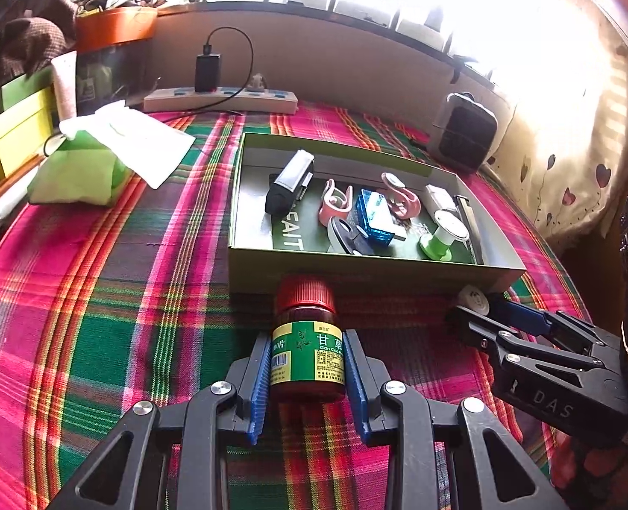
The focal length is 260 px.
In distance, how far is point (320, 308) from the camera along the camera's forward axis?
0.114 metres

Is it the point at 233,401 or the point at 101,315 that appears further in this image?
the point at 101,315

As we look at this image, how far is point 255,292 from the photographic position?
5.58 inches

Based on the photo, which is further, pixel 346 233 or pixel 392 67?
pixel 392 67

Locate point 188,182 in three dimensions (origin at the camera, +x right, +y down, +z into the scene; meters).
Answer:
(-0.108, -0.064, 0.204)

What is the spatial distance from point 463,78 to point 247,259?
2.249 feet

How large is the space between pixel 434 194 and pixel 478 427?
0.236 metres

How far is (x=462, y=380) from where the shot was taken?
0.134m

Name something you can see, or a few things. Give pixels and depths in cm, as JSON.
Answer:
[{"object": "plaid cloth", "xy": [91, 321], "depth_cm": 10.4}]

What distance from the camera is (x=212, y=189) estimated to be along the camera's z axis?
0.202 m

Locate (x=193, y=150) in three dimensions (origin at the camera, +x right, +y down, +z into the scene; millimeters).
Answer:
(-126, -113, 244)

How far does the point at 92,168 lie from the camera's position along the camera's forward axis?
0.137m

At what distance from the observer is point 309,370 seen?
92 mm

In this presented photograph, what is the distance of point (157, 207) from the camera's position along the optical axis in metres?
0.176

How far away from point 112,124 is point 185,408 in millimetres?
265

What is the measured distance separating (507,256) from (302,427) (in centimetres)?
23.1

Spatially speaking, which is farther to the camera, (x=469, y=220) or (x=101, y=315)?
(x=469, y=220)

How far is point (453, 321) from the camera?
0.147m
